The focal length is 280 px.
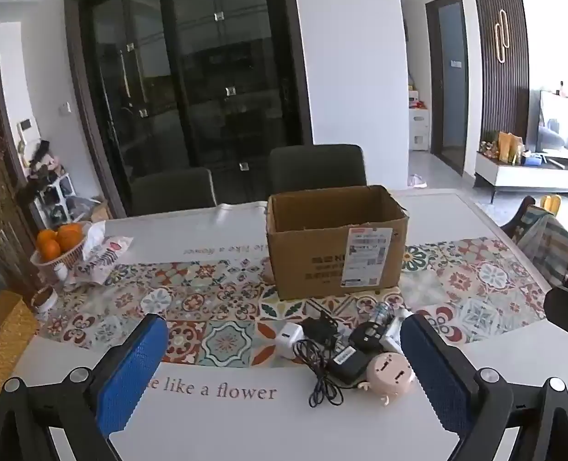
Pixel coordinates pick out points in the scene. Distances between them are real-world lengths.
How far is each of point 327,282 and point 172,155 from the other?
1719 mm

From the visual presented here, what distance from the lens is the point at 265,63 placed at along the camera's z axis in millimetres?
1482

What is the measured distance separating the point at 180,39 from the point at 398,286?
180.0 centimetres

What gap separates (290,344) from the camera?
1.282 ft

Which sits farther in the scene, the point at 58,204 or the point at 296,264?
the point at 58,204

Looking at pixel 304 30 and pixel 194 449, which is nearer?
pixel 194 449

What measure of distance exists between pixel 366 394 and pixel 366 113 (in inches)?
60.41

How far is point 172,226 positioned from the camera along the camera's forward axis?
0.854 m

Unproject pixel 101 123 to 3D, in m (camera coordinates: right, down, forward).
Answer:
(-1.353, -0.803, 1.668)

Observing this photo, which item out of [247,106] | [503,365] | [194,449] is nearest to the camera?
[194,449]

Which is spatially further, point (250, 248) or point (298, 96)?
point (298, 96)

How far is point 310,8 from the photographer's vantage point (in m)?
1.198

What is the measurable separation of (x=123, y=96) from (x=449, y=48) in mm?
3770

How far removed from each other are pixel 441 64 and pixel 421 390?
3933mm

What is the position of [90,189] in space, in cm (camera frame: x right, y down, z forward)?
(-152.9, -32.8, 183.1)

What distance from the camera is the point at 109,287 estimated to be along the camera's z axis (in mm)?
616

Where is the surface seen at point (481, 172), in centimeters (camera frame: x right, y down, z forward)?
(193.5, -58.3, 222.6)

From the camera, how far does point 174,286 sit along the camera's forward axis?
597 millimetres

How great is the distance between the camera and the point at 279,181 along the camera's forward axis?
1059 millimetres

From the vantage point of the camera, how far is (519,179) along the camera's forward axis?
76.91 inches

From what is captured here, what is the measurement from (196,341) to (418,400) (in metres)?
0.380

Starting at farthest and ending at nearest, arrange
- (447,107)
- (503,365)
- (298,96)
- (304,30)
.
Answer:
(447,107) > (298,96) > (304,30) > (503,365)

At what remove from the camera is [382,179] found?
1.728m
